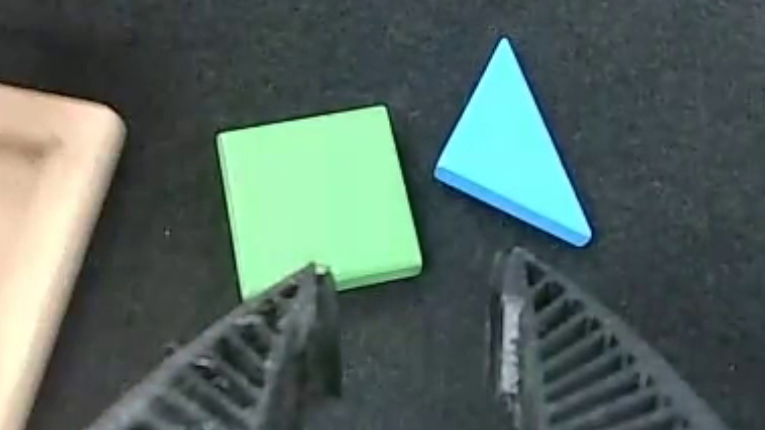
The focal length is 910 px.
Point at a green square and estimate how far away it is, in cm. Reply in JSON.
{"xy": [315, 194], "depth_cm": 18.2}
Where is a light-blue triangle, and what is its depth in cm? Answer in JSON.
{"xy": [499, 156], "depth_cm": 18.8}
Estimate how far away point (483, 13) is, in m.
0.211
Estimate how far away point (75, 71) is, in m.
0.199
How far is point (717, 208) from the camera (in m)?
0.196
